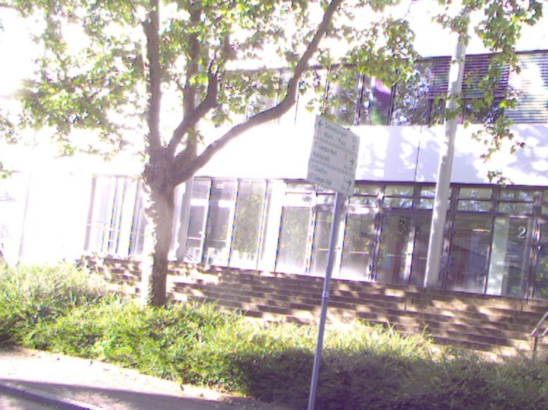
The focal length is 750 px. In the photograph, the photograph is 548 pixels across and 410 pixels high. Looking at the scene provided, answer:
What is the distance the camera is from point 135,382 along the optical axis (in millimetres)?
10736

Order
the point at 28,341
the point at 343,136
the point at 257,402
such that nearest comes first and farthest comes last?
1. the point at 343,136
2. the point at 257,402
3. the point at 28,341

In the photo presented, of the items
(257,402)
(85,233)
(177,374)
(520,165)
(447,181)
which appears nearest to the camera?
(257,402)

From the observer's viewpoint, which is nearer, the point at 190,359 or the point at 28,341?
the point at 190,359

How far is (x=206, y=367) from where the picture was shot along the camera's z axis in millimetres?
10349

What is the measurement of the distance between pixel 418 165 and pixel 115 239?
1494 cm

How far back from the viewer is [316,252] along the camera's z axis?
1074 inches

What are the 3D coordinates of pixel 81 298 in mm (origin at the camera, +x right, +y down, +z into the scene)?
(-3436, 1636, 13573)

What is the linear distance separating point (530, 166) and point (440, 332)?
764 centimetres

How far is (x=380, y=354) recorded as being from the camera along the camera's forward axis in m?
10.1

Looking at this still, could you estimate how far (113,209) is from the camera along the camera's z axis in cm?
3075

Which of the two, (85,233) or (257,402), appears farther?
(85,233)

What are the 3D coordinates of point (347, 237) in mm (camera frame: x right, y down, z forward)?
(2846, 1240, 29056)

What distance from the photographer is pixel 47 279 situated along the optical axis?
43.2ft

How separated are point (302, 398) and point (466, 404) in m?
2.10

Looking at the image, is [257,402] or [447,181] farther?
[447,181]

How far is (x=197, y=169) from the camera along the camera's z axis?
12.2 m

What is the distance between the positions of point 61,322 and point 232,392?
11.5 feet

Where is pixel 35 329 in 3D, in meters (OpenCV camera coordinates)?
(-3.88, 1.98, 12.35)

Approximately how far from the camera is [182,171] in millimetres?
12137

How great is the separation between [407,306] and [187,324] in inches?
278

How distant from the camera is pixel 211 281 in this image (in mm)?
20651

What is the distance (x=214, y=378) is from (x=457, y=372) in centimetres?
335
